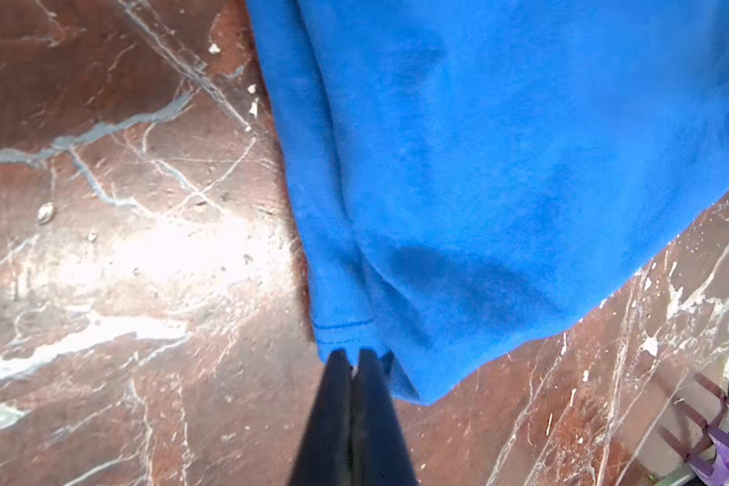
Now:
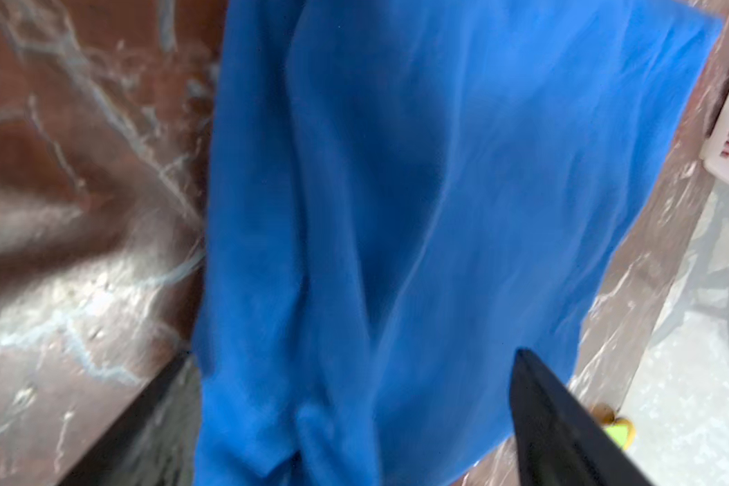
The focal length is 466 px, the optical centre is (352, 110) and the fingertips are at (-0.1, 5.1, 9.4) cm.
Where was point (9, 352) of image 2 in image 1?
[24, 169]
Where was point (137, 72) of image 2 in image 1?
out of view
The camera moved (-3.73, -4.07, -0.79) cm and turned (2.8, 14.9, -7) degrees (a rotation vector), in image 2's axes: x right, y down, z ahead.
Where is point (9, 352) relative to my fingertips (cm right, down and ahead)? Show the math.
Same point in image 1: (24, 169)
Lens distortion: small
Without the rotation = (24, 169) rotated by (-2.8, -14.9, 7) degrees = (-216, 151)
Parallax in x = -216 − 9 = -225 px
Pixels from centre = -216 − 352 = -568 px
Depth = (focal length × move right − pixels from centre × move ahead) / parallax = (466 × (-3.73) − (-568) × (-0.79)) / (-225) = (-1738.18 − 448.72) / (-225) = -2186.9 / (-225) = 9.7 cm
Right of the camera ≈ -7.2 cm
Down from the camera ≈ 4.7 cm
Offset = (right, down, depth) − fingertips = (-7.2, 4.7, 9.7) − (-0.1, 5.1, 9.4) = (-7.1, -0.4, 0.3) cm
Between the fingers? no
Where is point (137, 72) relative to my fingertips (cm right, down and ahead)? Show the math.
Same point in image 1: out of view, so can't triangulate
Depth ≈ 9.8 cm
Right of the camera = (x − centre x) × depth / focal length = (137 − 352) × 9.8 / 466 = -4.5 cm
Down from the camera = (y − centre y) × depth / focal length = (72 − 110) × 9.8 / 466 = -0.8 cm
Offset = (right, down, depth) − fingertips = (-4.5, -0.8, 9.8) − (-0.1, 5.1, 9.4) = (-4.4, -5.9, 0.4) cm
Between the fingers? no
